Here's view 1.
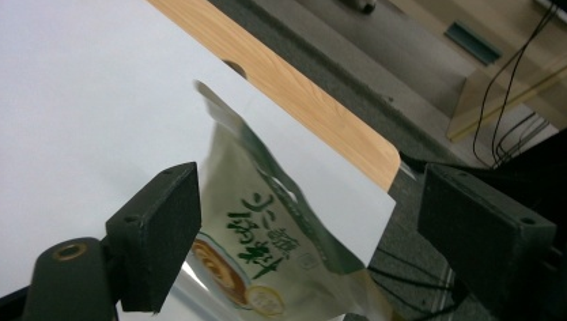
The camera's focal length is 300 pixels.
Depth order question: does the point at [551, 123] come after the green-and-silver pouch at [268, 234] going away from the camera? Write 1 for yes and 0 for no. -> 1
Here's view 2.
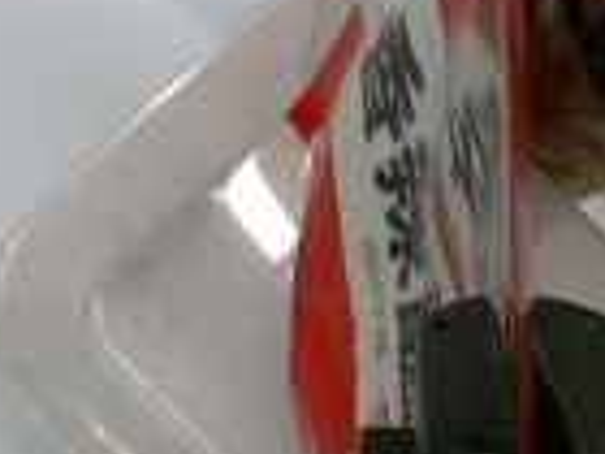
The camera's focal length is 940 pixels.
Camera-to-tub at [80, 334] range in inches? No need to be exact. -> 11 inches
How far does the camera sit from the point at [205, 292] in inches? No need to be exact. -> 11 inches
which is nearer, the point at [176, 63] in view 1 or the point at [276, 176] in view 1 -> The point at [276, 176] in view 1
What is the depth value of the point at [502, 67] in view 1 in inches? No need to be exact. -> 44 inches
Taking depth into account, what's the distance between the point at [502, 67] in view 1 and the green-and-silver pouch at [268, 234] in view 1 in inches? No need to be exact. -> 52 inches
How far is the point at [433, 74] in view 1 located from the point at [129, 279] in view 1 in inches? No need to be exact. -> 72 inches
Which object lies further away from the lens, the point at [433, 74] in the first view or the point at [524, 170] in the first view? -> The point at [433, 74] in the first view
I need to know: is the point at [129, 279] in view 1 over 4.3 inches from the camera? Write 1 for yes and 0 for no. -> 0
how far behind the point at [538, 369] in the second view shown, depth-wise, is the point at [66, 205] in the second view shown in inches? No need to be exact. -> 7 inches
